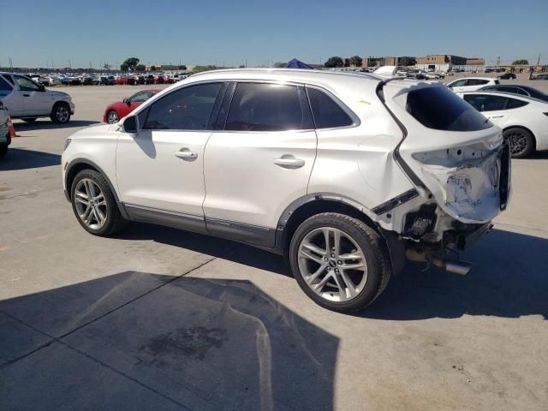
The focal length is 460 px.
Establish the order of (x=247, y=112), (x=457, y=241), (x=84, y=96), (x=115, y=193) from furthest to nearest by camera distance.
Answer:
1. (x=84, y=96)
2. (x=115, y=193)
3. (x=247, y=112)
4. (x=457, y=241)

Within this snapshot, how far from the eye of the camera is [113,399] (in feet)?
8.55

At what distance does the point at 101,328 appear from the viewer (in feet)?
10.9

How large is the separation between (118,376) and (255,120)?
224 centimetres

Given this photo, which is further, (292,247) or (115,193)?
(115,193)

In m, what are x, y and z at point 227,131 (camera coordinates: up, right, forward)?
(0.65, -0.41, 4.01)

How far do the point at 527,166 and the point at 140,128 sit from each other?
821cm

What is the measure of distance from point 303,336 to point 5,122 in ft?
29.0

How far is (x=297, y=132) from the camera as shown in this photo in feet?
11.9

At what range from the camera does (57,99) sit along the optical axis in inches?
635

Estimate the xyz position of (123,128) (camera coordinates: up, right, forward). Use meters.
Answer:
(0.78, -1.52, 4.61)

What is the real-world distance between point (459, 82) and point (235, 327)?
685 inches

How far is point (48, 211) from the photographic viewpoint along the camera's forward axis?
245 inches

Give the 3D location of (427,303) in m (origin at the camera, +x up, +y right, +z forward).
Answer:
(-0.82, 1.28, 3.80)

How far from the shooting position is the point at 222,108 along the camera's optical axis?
4102mm

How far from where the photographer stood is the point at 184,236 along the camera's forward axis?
5285 mm

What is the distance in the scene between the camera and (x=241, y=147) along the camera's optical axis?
12.7ft

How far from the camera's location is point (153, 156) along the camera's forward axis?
4.42 m

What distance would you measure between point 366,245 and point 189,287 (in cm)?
163

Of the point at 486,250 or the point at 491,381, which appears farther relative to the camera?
the point at 486,250

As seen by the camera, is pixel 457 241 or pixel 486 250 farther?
pixel 486 250

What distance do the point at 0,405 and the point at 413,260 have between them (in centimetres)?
283

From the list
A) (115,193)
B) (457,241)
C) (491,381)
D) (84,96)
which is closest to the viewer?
(491,381)
